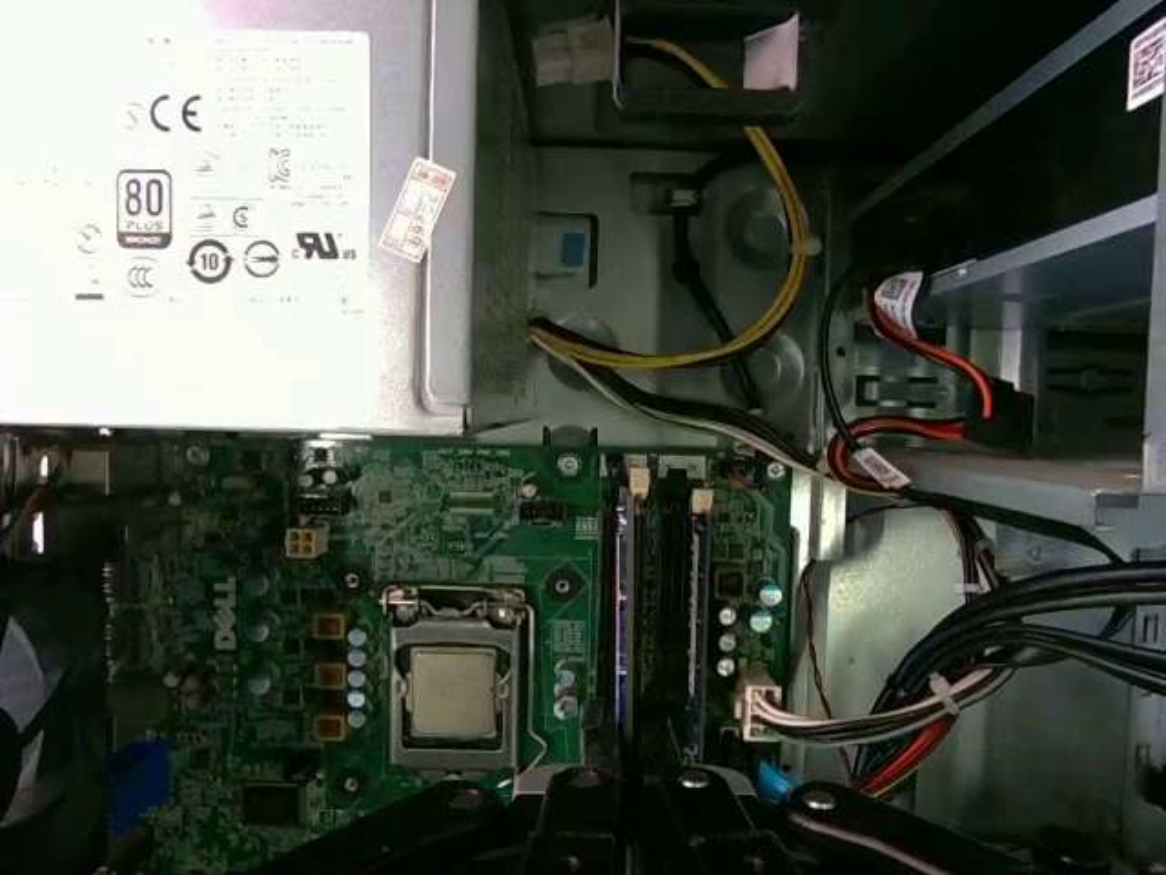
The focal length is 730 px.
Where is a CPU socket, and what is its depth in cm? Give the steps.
Pixel: (456, 693)
Edge pixels: (388, 680), (518, 680)
Size in the image = 518 - 388 = 130 px
Real size: about 4.5 cm
Distance from the camera = focal length * real size / size in the image = 730 * 4.5 / 130 = 25.3 cm
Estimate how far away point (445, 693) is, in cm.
25.2
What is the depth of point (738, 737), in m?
0.248
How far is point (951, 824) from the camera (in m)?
0.281
